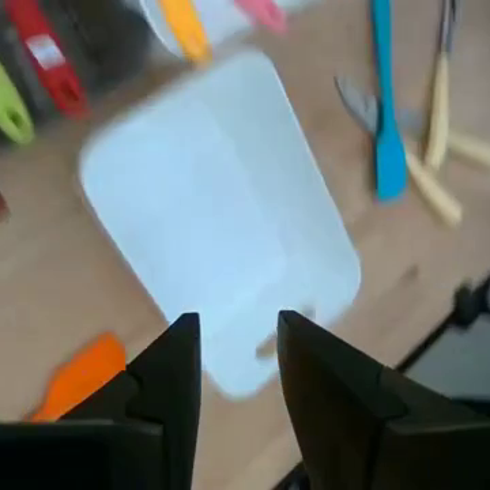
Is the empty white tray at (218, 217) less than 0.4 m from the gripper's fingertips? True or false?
True
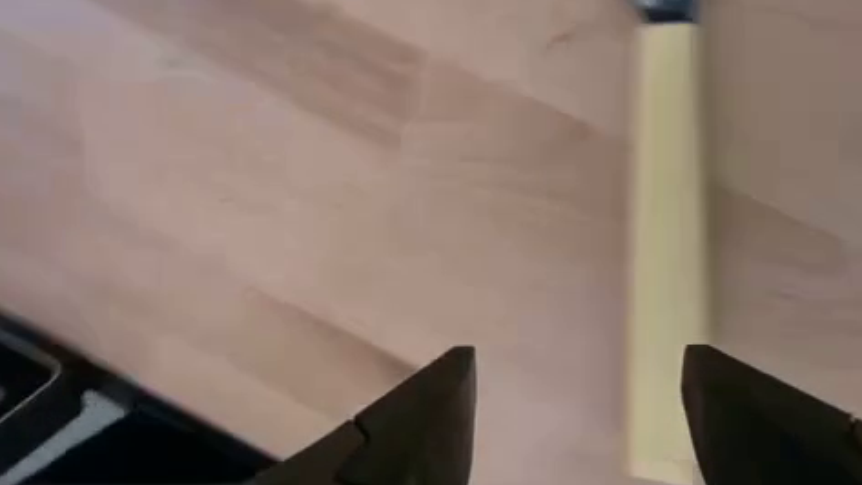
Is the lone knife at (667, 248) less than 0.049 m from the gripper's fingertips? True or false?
True
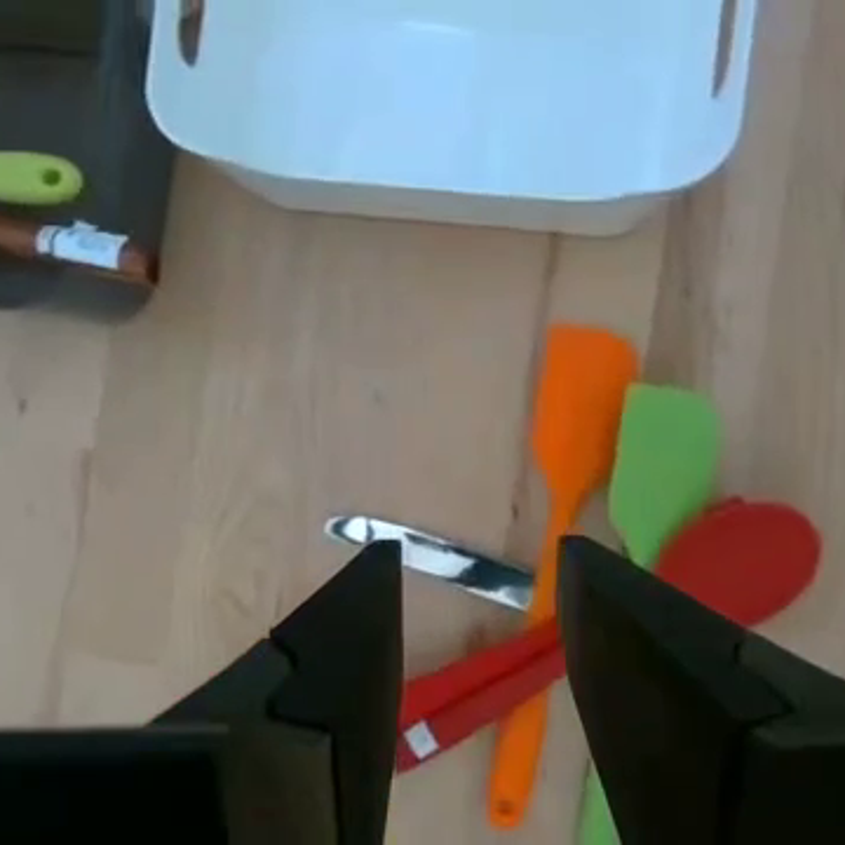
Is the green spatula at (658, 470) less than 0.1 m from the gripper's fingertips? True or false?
False
